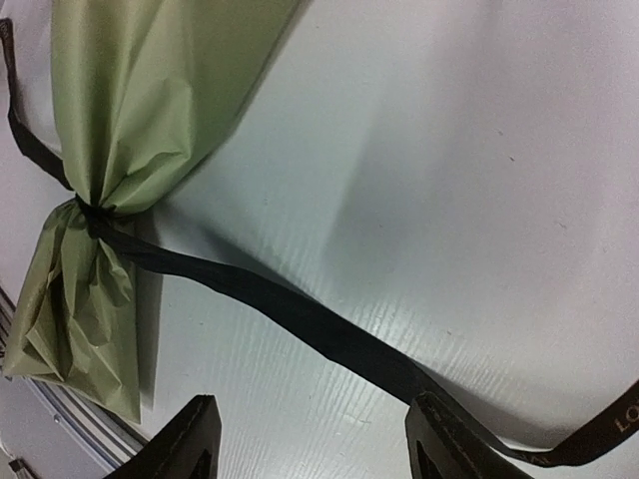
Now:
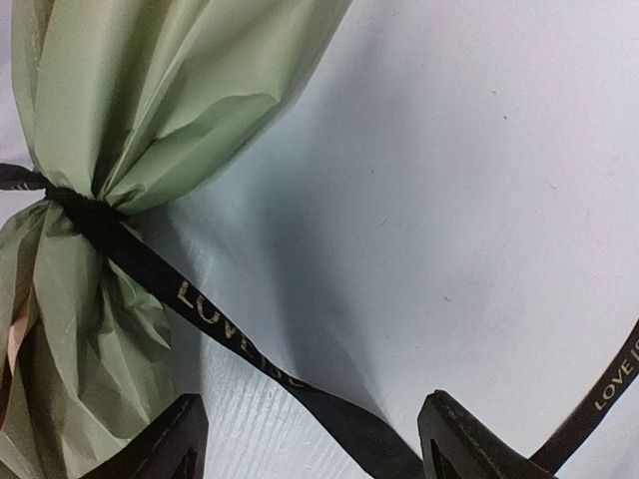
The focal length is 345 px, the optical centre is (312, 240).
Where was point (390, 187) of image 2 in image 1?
[393, 236]
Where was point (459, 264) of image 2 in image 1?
[458, 301]
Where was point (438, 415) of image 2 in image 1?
on the gripper
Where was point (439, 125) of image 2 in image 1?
[437, 173]
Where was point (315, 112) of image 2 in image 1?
[325, 174]
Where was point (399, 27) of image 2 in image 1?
[395, 74]
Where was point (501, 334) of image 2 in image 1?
[500, 360]
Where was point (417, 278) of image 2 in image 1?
[419, 312]
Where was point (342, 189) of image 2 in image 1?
[352, 240]
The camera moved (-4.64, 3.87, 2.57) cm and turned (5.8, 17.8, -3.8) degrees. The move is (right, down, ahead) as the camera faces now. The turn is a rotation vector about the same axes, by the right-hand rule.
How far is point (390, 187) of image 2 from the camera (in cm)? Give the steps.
In image 1: (393, 236)
Lens distortion: small
Without the rotation = (393, 236) rotated by (-5.8, -17.8, 3.8) degrees = (283, 273)
Shift in x = 283 − 390 = -107 px
Pixels from centre = 283 − 312 = -29 px
Depth = (focal length × move right − pixels from centre × move ahead) / shift = (345 × (-4.64) − (-29) × 2.57) / (-107) = (-1600.8 − (-74.53)) / (-107) = -1526.27 / (-107) = 14.3 cm
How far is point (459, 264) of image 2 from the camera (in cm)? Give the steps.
In image 1: (458, 301)
Lens distortion: too large to triangulate
Depth ≈ 14.2 cm
